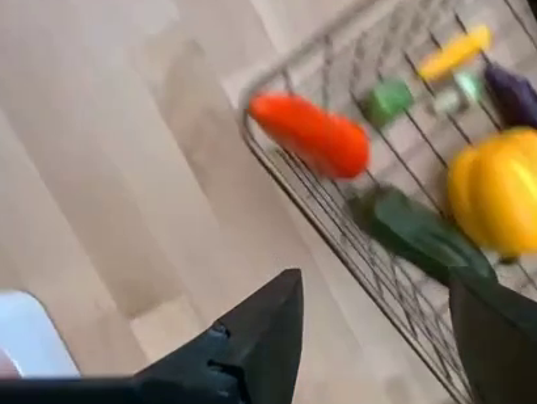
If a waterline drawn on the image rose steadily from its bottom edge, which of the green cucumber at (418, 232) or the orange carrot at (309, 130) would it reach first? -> The green cucumber.
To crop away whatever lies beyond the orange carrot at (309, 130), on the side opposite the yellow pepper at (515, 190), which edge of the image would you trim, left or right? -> Left.
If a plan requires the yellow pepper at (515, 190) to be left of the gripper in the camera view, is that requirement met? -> No.
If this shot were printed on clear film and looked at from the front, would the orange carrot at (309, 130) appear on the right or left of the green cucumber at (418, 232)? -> Left.
